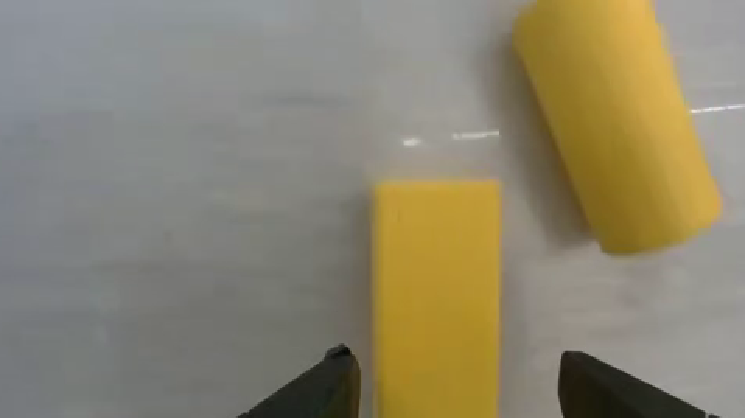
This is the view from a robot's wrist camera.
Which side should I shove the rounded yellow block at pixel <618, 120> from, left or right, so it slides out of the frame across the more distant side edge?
right
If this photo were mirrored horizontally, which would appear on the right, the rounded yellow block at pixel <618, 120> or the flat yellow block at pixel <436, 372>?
the flat yellow block
